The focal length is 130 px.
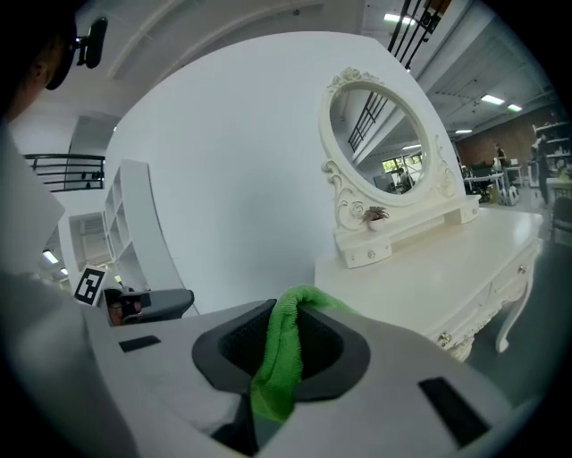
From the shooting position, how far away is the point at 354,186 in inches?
19.69

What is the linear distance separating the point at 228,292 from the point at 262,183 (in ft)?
2.255

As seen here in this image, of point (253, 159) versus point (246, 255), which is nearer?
point (253, 159)

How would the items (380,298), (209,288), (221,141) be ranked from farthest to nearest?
(209,288)
(221,141)
(380,298)

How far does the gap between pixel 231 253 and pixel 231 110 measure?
0.829 meters

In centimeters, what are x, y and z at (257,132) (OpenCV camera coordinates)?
(-14.4, -49.9, 58.2)

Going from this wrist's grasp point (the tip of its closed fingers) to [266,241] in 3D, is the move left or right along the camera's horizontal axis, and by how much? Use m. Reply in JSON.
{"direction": "left", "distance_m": 0.091}

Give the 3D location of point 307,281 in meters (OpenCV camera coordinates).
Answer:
(0.108, 0.250, 0.651)

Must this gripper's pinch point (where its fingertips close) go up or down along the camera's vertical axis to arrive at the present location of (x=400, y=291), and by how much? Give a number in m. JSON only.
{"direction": "down", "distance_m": 0.091}

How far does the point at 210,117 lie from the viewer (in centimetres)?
61.4

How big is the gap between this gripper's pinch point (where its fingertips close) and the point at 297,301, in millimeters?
18

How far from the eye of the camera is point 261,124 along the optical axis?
0.571 meters

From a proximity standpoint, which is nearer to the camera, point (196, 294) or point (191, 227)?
point (191, 227)

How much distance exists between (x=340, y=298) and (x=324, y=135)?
23.99 inches

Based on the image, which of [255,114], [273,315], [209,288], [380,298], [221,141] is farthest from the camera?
[209,288]

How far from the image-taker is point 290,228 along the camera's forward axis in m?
0.630

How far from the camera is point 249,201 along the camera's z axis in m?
0.649

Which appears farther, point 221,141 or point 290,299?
point 221,141

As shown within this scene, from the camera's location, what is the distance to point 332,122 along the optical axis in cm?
50.6

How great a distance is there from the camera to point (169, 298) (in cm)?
13.0

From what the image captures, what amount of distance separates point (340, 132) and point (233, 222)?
0.690 m

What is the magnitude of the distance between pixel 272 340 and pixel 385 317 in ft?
0.875

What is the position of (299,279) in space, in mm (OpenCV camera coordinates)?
(68, 243, 659)

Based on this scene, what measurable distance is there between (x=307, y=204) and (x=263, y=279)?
0.457m

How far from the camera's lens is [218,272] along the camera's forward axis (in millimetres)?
765

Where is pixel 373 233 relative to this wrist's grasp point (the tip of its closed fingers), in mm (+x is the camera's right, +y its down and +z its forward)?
(325, -45, 339)

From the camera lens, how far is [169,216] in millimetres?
795
